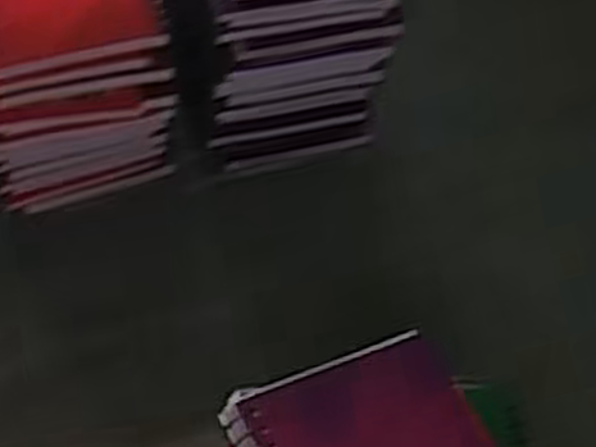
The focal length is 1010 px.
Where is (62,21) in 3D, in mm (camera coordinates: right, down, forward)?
(-107, -92, 443)

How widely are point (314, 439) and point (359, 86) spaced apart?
0.22 m

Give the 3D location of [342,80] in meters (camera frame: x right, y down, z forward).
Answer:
(0.022, -0.072, 0.503)

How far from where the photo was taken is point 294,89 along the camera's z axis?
0.50 metres

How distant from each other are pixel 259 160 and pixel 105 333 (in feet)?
0.38

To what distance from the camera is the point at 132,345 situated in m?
0.49

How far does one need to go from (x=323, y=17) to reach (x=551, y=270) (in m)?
0.19

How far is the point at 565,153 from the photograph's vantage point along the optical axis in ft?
1.82

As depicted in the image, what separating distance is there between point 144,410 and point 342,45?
0.20 metres

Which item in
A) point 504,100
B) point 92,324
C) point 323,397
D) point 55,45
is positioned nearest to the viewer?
point 323,397

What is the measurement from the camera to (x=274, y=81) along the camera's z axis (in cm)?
48.8

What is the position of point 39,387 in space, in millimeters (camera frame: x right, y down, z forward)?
(-120, 76, 466)

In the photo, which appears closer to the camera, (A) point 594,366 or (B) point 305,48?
(B) point 305,48

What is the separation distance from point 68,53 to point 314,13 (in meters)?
0.12

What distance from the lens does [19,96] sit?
43.5cm

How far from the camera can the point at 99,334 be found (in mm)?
485

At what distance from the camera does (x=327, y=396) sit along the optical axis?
0.35 m

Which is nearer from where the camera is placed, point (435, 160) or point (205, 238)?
point (205, 238)

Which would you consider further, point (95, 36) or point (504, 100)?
point (504, 100)

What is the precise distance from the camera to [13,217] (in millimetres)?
490

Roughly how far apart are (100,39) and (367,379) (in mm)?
197

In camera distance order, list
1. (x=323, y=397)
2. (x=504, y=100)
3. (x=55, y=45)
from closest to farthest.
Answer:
(x=323, y=397) < (x=55, y=45) < (x=504, y=100)

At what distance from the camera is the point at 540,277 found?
55.7 cm
